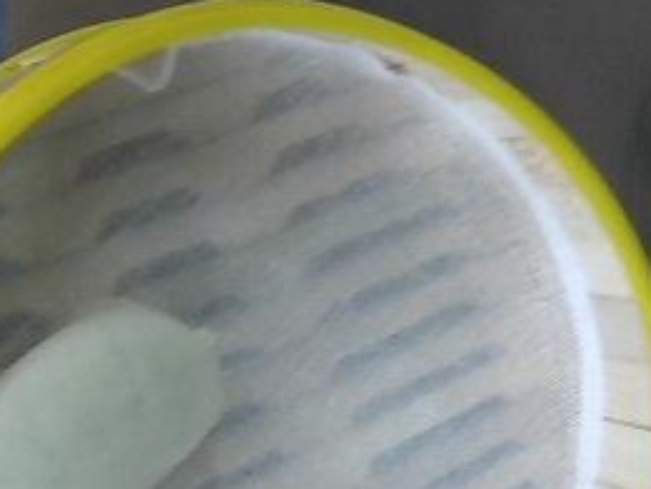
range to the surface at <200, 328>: 28.8 centimeters.
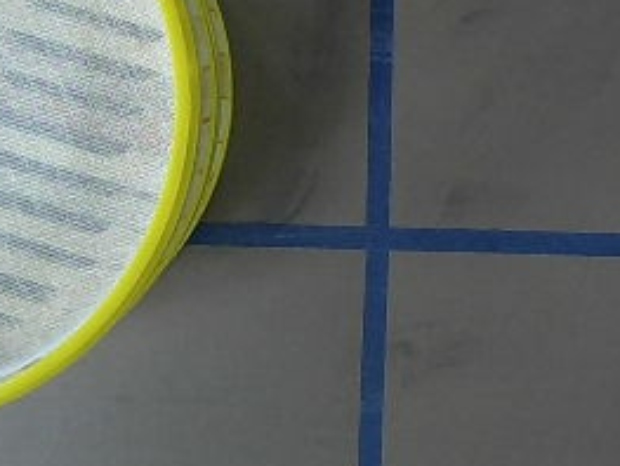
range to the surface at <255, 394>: 48.0 centimeters.
